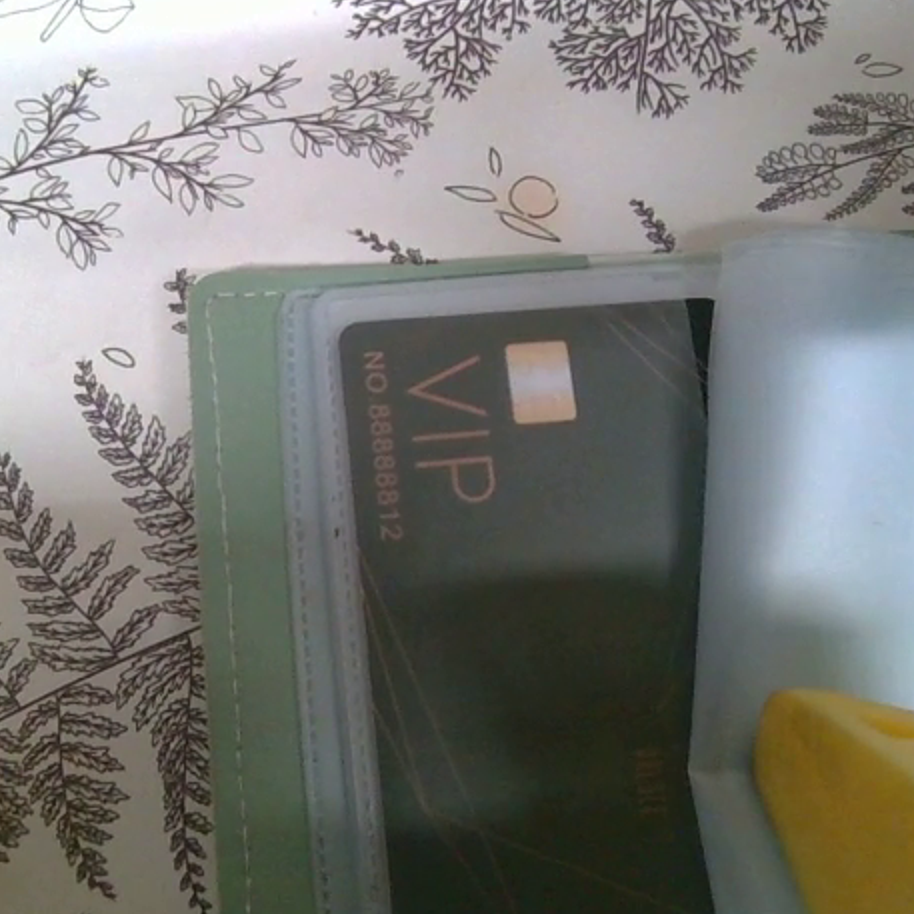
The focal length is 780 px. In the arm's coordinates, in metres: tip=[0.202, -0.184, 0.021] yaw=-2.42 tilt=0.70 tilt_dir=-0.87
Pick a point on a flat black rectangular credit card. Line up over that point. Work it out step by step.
Flat black rectangular credit card: pixel (551, 627)
Spot straight below the gripper: (369, 730)
Gap right in the picture ≈ 0.023 m
Gap up in the picture ≈ 0.012 m
Picture right, in the arm's axes = (cos(yaw), sin(yaw)) = (cos(-2.42), sin(-2.42)) = (-0.751, -0.661)
Picture up, in the arm's axes = (-sin(yaw), cos(yaw)) = (0.661, -0.751)
Move = gap right · picture right + gap up · picture up = 0.023 · (-0.751, -0.661) + 0.012 · (0.661, -0.751) = (-0.009, -0.024) m
Target = tip + move = (0.202, -0.184) + (-0.009, -0.024) = (0.193, -0.208) m
Length of the move = √((-0.009)² + (-0.024)²) = 0.026 m
Lined up already (within 0.02 m)? 0.026 ≥ 0.02, so no
